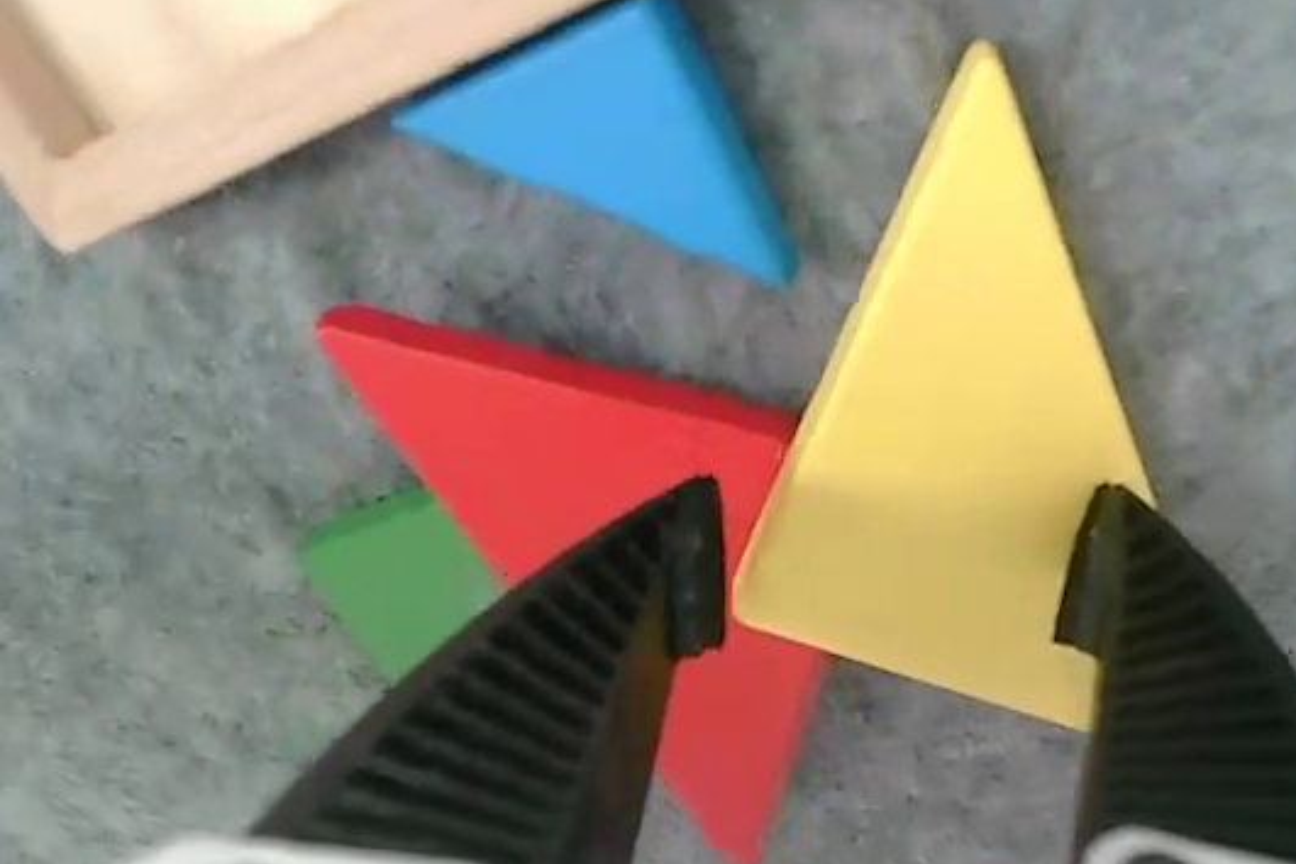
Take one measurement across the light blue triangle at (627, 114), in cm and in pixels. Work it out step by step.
True size ≈ 2.2 cm
Endpoints: (589, 204), (676, 0)
Size in the image = √((676 - 589)² + (204 - 0)²) = 222 px
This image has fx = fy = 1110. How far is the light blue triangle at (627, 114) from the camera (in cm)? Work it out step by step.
Distance = focal length × true size / size in the image = 1110 × 2.2 / 222 = 11.0 cm
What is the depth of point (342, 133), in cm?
12.5
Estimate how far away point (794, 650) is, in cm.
13.5
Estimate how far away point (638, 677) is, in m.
0.10
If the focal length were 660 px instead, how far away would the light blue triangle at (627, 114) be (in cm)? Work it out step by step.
Distance = focal length × true size / size in the image = 660 × 2.2 / 222 = 6.5 cm
